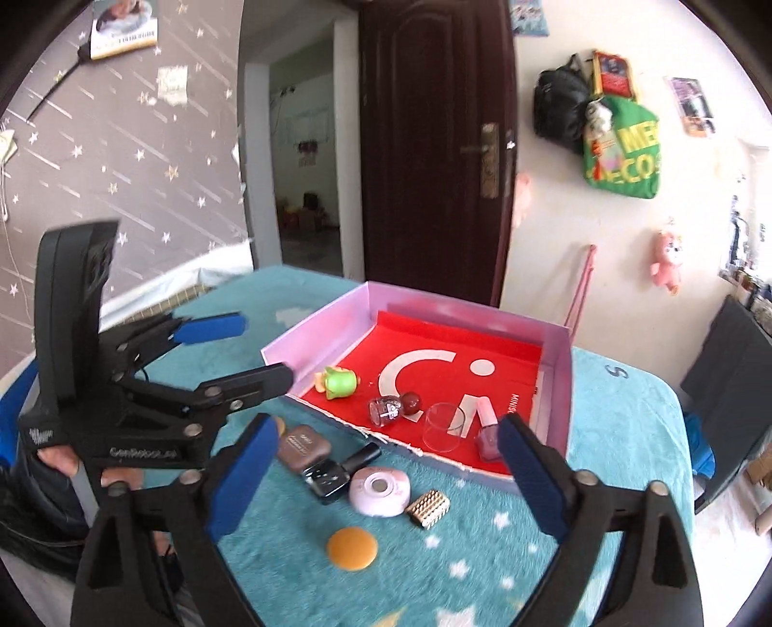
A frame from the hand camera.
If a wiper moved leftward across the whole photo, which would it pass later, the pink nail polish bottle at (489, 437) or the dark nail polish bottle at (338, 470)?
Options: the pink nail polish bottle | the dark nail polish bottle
the dark nail polish bottle
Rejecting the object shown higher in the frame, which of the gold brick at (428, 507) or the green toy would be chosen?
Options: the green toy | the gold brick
the gold brick
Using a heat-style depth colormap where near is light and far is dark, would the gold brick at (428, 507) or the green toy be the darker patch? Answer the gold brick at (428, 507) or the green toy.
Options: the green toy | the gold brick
the green toy
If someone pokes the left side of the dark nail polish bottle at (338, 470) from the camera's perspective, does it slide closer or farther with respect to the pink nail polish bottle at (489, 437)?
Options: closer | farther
closer
